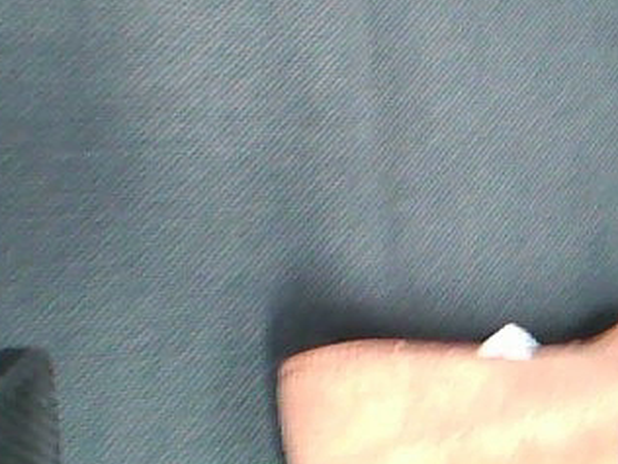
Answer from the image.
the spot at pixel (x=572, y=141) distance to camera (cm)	34.8
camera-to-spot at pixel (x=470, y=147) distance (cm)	33.0
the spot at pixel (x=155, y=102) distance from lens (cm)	28.8
